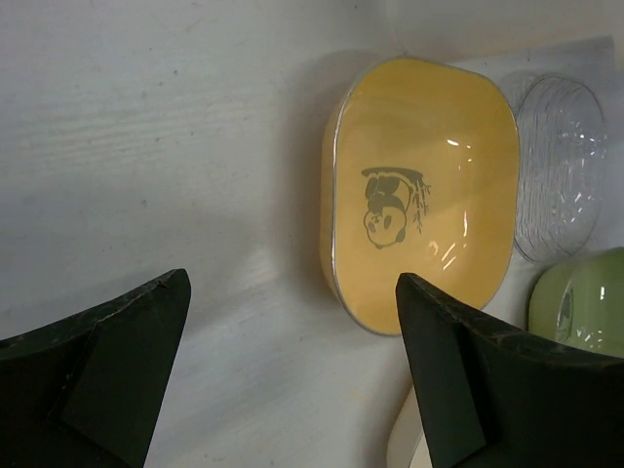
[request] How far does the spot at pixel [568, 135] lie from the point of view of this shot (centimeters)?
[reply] 33.2 cm
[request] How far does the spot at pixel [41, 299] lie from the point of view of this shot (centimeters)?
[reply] 15.0 cm
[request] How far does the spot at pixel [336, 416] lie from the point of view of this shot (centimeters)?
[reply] 23.4 cm
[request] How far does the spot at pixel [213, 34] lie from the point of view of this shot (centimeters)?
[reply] 17.1 cm
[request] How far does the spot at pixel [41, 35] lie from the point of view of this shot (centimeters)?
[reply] 14.1 cm
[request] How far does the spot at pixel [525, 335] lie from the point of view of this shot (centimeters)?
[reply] 8.5 cm
